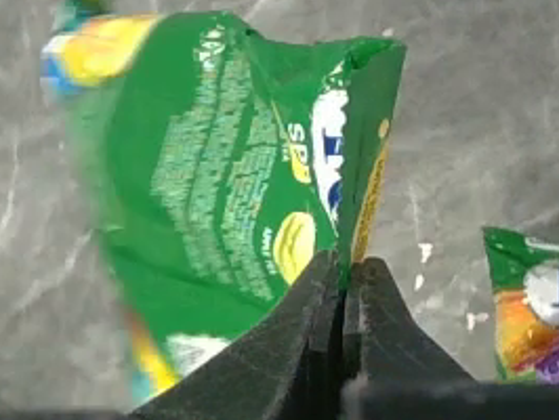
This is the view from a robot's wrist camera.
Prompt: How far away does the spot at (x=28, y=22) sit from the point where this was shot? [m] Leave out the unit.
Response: 0.475

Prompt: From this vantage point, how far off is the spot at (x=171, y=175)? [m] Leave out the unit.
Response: 0.188

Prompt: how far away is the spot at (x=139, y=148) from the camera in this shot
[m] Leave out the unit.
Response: 0.191

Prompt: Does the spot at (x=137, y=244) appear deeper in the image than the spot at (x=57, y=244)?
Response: no

